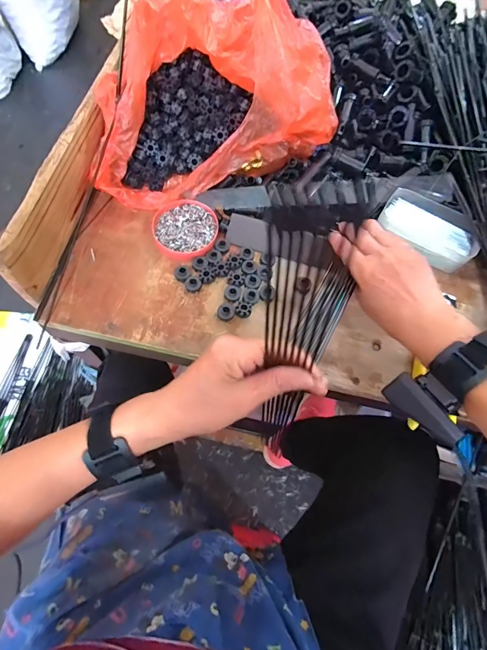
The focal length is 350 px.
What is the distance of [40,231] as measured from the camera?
14.03 inches

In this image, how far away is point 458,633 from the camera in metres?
0.82

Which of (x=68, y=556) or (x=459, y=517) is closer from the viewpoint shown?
(x=68, y=556)

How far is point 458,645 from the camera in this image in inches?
31.83

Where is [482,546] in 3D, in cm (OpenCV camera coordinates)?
(57.0, 53.0, 88.4)

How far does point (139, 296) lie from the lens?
405 millimetres

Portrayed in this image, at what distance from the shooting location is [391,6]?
528mm

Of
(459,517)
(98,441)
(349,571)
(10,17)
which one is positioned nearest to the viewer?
(98,441)

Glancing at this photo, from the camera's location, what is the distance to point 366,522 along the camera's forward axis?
1.441 ft

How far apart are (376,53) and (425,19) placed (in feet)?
0.41

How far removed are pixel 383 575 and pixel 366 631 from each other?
0.06 meters

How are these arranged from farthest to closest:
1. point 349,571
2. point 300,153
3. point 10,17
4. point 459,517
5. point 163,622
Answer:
point 10,17 → point 459,517 → point 300,153 → point 349,571 → point 163,622

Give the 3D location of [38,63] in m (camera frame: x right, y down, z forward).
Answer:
(-1.062, -1.343, 1.718)

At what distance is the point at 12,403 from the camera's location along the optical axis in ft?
3.52

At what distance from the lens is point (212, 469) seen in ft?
3.50

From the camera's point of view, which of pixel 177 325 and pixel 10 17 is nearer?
pixel 177 325

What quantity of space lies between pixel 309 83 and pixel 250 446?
943mm

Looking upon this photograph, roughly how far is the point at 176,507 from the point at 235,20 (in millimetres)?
611

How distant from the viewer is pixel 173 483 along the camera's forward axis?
0.31m

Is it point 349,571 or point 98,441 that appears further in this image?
point 349,571

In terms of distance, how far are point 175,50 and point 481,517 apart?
1.16 meters

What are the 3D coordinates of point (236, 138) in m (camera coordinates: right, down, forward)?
(-0.010, -0.216, 0.401)

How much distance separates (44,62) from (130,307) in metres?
2.08
